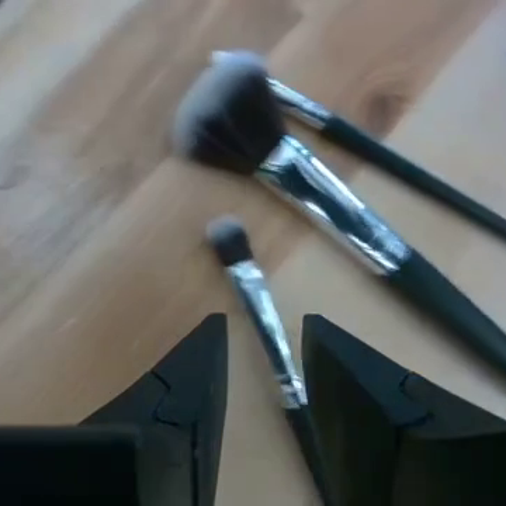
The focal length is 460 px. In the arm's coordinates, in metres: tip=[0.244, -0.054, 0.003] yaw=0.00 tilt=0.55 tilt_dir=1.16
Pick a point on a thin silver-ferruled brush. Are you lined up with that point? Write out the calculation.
Thin silver-ferruled brush: at (252, 287)
Spot straight below the gripper: (247, 335)
Gap right in the image ≈ 0.001 m
Gap up in the image ≈ 0.014 m
Image right, in the arm's axes = (cos(yaw), sin(yaw)) = (cos(0.00), sin(0.00)) = (1.000, 0.000)
Image up, in the arm's axes = (-sin(yaw), cos(yaw)) = (0.000, 1.000)
Move = gap right · image right + gap up · image up = 0.001 · (1.000, 0.000) + 0.014 · (0.000, 1.000) = (0.001, 0.014) m
Target = tip + move = (0.244, -0.054) + (0.001, 0.014) = (0.245, -0.040) m
Distance to move = √(0.001² + 0.014²) = 0.014 m
Lined up (within 0.02 m)? 0.014 < 0.02, so yes
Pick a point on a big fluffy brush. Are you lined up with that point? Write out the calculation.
Big fluffy brush: at (338, 211)
Spot straight below the gripper: (247, 335)
Gap right in the image ≈ 0.026 m
Gap up in the image ≈ 0.036 m
Image right, in the arm's axes = (cos(yaw), sin(yaw)) = (cos(0.00), sin(0.00)) = (1.000, 0.000)
Image up, in the arm's axes = (-sin(yaw), cos(yaw)) = (0.000, 1.000)
Move = gap right · image right + gap up · image up = 0.026 · (1.000, 0.000) + 0.036 · (0.000, 1.000) = (0.026, 0.036) m
Target = tip + move = (0.244, -0.054) + (0.026, 0.036) = (0.270, -0.018) m
Distance to move = √(0.026² + 0.036²) = 0.044 m
Lined up (within 0.02 m)? 0.044 ≥ 0.02, so no
